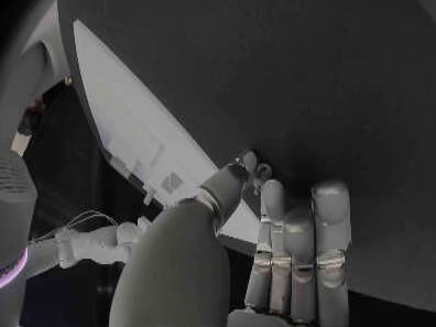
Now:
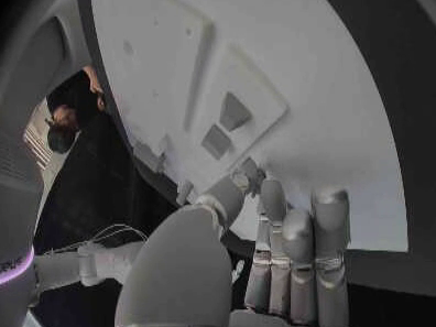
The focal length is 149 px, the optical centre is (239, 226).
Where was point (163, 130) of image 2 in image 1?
[136, 158]
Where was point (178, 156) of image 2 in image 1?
[145, 172]
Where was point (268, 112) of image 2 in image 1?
[190, 183]
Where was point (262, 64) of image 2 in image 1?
[186, 164]
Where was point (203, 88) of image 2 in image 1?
[161, 158]
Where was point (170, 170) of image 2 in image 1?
[138, 174]
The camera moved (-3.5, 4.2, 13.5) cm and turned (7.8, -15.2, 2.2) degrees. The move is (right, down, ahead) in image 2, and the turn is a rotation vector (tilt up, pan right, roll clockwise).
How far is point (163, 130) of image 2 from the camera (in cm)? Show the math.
In image 1: (136, 158)
Lens distortion: too large to triangulate
Depth ~ 17.8 cm
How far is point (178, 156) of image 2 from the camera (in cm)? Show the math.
In image 1: (145, 172)
Lens distortion: too large to triangulate
Depth ~ 22.3 cm
